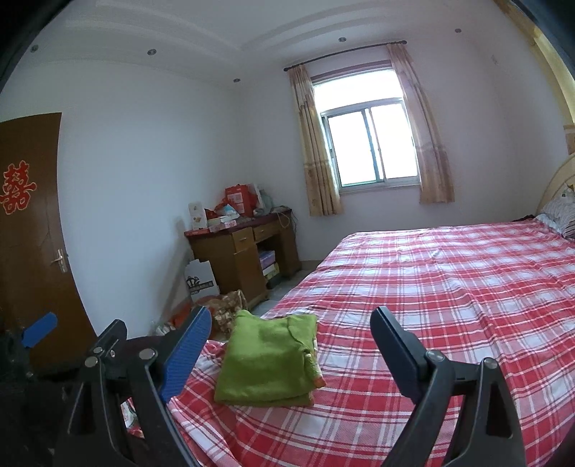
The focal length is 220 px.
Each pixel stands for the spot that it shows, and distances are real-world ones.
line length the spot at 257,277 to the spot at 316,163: 1.4 m
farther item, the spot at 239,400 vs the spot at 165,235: the spot at 165,235
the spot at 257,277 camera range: 2.0 m
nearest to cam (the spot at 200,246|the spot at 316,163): the spot at 200,246
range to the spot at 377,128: 2.1 m
